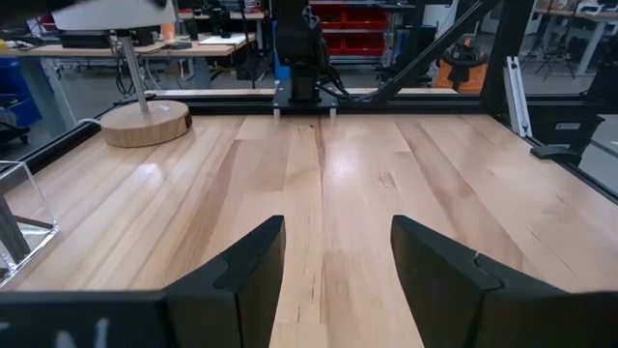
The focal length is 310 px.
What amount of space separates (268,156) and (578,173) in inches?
16.54

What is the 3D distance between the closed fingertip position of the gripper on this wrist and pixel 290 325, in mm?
149

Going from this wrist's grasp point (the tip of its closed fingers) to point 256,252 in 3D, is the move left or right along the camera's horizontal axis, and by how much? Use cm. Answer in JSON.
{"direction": "left", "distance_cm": 2.4}

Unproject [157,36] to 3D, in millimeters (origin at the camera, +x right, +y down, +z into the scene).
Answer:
(-915, -836, 1846)

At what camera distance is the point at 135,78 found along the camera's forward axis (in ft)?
1.642

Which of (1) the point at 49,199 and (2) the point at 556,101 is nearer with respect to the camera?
(1) the point at 49,199

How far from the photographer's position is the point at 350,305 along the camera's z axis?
0.239m

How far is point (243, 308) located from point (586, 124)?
0.783 meters

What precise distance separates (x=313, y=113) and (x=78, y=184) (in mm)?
385

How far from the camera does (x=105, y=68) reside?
3573 millimetres

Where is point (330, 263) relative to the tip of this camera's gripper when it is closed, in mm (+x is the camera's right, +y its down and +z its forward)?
(7, 58, 168)

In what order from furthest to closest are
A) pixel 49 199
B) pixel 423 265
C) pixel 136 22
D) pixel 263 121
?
pixel 263 121 → pixel 136 22 → pixel 49 199 → pixel 423 265

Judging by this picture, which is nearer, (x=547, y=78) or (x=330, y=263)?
(x=330, y=263)

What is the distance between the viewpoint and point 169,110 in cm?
53.5

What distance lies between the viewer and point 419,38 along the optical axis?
10.417 ft

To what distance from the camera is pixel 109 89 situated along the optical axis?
313.9 centimetres

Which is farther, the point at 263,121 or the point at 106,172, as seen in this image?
the point at 263,121

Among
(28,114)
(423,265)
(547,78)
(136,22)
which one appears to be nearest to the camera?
(423,265)

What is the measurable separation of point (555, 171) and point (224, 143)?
473 mm

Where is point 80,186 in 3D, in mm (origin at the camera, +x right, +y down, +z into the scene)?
(-290, 12, 388)

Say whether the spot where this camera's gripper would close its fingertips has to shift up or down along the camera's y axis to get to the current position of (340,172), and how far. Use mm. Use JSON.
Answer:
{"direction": "up", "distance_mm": 25}

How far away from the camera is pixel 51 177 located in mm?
407

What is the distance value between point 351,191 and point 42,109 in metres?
2.797

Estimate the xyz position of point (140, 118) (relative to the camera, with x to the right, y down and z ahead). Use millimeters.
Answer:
(-278, -95, 504)

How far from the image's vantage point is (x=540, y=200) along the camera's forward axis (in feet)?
1.172

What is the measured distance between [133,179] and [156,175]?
2.8 cm

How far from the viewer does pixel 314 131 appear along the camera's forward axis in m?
0.530
